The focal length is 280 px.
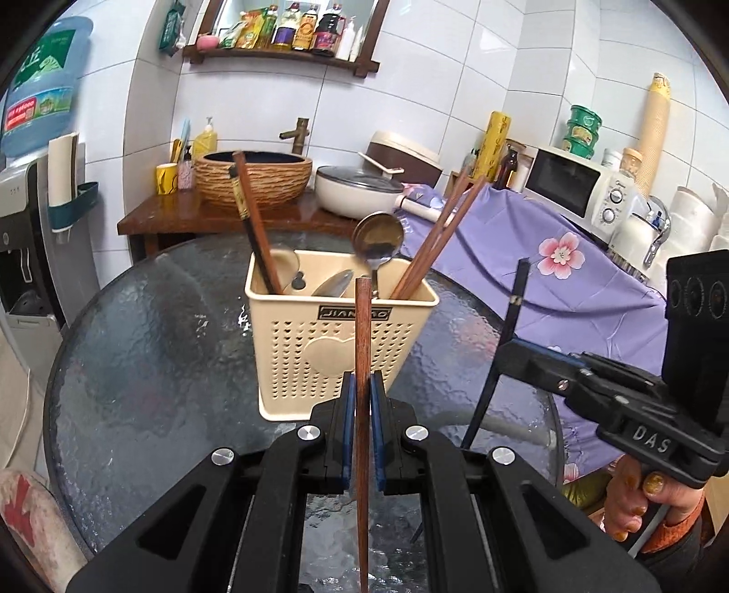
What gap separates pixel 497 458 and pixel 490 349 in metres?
0.42

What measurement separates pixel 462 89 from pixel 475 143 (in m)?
0.29

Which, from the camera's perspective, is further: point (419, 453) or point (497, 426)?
point (497, 426)

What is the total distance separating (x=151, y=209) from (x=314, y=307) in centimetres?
82.2

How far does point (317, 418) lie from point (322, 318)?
10.5cm

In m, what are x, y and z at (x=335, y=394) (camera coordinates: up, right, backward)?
(-0.082, -0.027, -0.252)

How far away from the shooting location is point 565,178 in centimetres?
73.5

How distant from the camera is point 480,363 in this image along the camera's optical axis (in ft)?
1.34

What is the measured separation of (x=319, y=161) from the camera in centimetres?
104.1

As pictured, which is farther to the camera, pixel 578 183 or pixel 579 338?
pixel 578 183

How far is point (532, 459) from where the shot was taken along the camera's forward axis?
27.0cm

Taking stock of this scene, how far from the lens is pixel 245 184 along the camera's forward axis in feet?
0.54

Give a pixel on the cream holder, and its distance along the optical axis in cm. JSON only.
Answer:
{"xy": [342, 333], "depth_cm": 20.3}

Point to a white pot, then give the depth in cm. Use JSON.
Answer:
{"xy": [360, 189], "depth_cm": 72.2}

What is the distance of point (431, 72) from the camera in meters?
0.88

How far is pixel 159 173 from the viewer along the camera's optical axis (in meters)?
0.70

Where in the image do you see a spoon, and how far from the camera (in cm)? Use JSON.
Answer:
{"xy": [378, 242], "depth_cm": 22.7}

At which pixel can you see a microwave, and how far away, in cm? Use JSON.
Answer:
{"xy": [579, 187], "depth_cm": 68.4}

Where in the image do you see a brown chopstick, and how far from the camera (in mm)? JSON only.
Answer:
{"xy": [363, 347], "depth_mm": 119}

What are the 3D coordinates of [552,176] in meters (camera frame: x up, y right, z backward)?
(0.485, 0.707, -0.787)

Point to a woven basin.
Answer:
(255, 176)

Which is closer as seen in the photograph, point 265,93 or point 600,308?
point 600,308

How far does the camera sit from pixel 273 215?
72.1cm
